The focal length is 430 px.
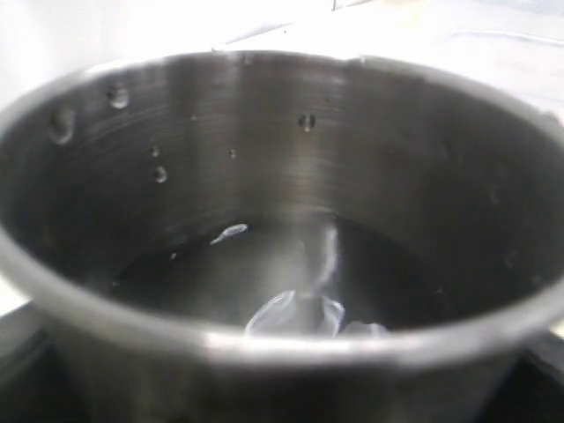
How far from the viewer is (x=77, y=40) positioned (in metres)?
0.43

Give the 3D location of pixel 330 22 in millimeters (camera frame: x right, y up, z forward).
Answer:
(81, 274, 706)

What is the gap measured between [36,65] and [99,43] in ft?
0.22

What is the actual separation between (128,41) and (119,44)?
1.1cm

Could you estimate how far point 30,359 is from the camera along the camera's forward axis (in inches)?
2.69

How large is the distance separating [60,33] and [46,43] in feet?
0.05

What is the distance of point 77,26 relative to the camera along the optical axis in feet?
1.40

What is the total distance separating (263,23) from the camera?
640mm

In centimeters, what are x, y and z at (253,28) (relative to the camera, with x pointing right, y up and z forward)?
(-3.9, 23.5, 62.9)

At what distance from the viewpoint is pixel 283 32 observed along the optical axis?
0.65 m

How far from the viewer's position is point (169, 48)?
523 millimetres

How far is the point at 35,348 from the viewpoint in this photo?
70 mm

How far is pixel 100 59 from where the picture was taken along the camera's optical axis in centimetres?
45.8

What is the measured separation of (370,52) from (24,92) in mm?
409
